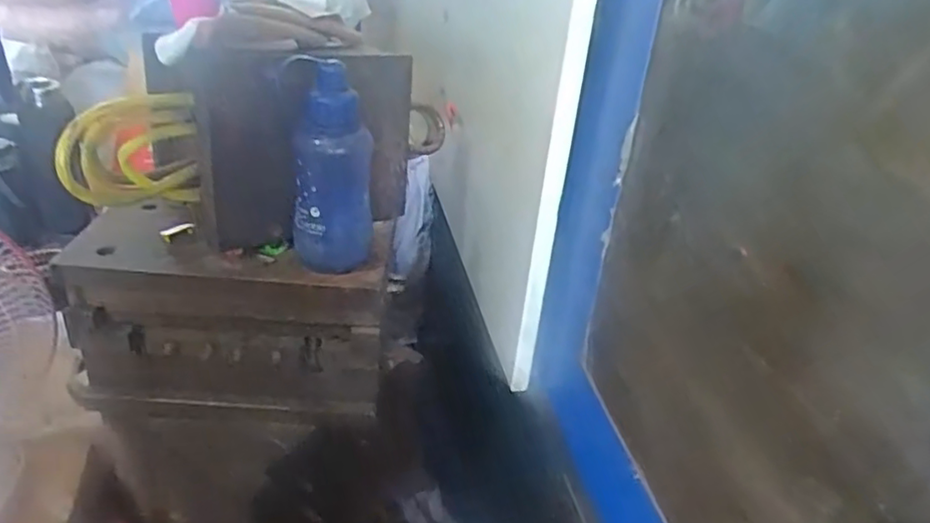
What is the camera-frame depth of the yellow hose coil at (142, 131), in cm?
72.2
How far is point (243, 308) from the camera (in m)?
0.795
